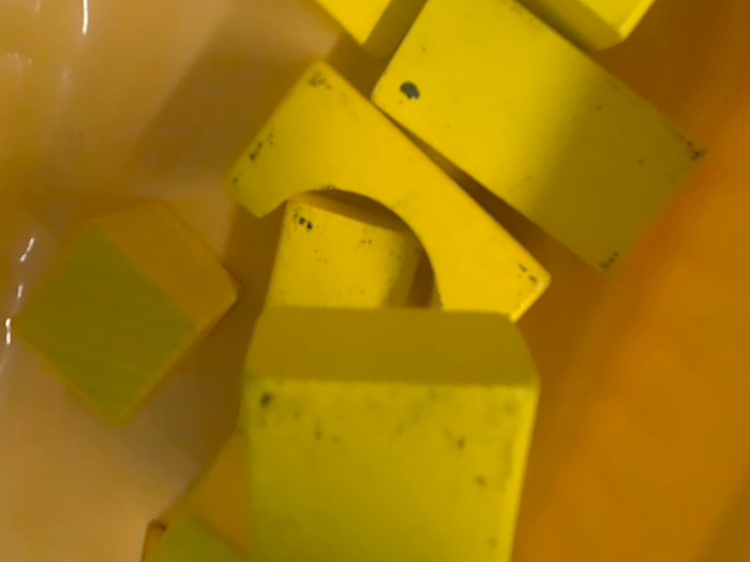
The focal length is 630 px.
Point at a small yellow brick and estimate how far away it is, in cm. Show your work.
Location: (133, 296)
Edge pixels: (67, 251), (182, 356)
Span in the image = √((182 - 67)² + (356 - 251)²) = 156 px
True span ≈ 3.0 cm
Distance = focal length · true span / span in the image = 630 · 3.0 / 156 = 12.1 cm
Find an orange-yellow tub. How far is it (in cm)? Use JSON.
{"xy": [8, 45], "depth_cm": 12.8}
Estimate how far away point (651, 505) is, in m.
0.111
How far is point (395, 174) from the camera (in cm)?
11.9
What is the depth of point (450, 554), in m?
0.073
